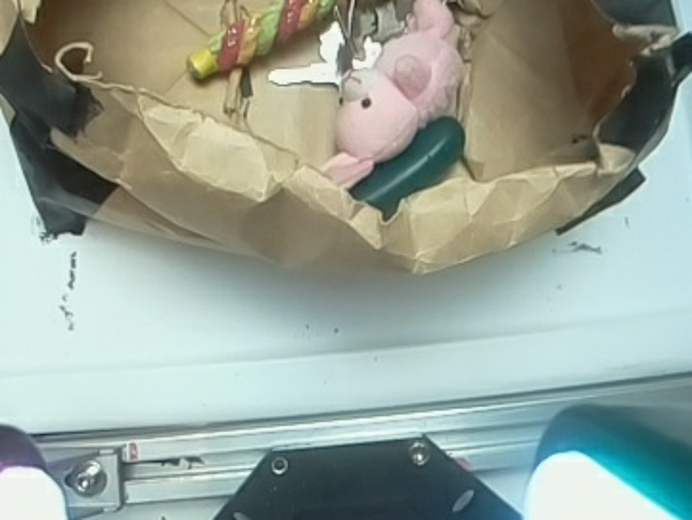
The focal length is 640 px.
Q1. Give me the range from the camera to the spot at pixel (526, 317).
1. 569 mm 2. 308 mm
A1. 2. 308 mm

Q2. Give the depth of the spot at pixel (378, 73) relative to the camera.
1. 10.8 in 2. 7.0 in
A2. 1. 10.8 in

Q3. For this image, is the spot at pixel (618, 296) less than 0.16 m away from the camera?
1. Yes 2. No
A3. 2. No

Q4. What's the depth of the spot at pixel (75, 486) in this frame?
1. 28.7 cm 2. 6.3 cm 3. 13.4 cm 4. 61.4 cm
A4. 1. 28.7 cm

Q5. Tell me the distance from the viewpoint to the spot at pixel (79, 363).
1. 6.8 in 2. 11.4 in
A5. 2. 11.4 in

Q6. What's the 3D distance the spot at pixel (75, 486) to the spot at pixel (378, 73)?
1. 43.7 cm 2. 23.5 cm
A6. 2. 23.5 cm

